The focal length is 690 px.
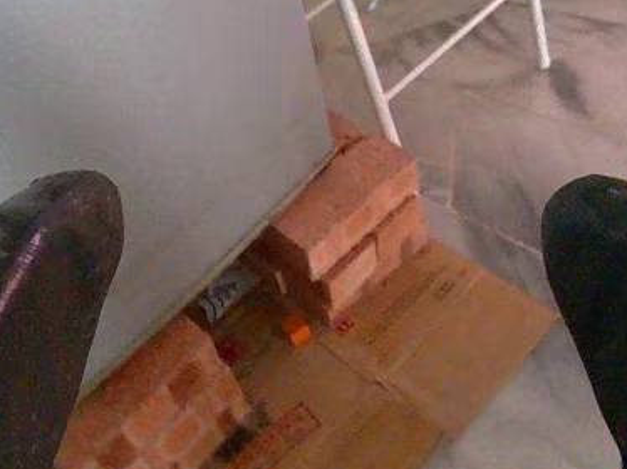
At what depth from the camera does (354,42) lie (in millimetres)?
895

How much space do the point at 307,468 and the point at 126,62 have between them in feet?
1.74

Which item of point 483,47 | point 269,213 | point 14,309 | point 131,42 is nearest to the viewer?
point 14,309

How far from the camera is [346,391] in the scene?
2.948 ft

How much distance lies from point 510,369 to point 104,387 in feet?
1.62

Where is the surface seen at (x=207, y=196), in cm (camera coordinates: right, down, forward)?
(-11.3, -4.0, 72.2)

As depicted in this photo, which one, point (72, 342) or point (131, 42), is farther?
point (131, 42)

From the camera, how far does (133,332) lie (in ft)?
2.38

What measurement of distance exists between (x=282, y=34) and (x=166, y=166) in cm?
18.7

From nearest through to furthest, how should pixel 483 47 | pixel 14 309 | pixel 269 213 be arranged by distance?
pixel 14 309
pixel 269 213
pixel 483 47

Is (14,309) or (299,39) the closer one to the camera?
(14,309)

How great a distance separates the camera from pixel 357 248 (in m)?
0.89

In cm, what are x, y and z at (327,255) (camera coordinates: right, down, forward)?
(1.7, 2.5, 84.3)

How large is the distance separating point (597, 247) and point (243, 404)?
0.83 m

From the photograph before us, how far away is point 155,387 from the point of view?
0.74 meters

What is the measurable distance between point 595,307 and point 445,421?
2.661ft

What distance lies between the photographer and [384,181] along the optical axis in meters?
0.87

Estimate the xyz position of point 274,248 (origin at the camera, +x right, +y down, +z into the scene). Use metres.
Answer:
(-0.051, 0.017, 0.883)

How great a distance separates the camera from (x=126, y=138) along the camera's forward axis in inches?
23.75

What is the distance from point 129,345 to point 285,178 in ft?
0.85

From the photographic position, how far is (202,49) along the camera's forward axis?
62.3 cm

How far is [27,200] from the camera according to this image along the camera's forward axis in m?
0.08

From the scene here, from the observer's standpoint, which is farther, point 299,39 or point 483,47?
point 483,47
